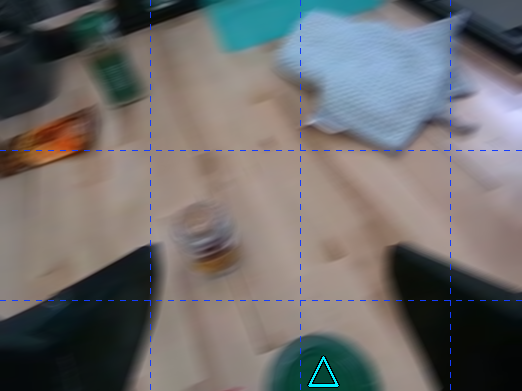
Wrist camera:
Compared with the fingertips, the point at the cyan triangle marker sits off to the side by 2 cm right.
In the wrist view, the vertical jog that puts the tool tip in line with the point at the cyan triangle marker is 6 cm down.
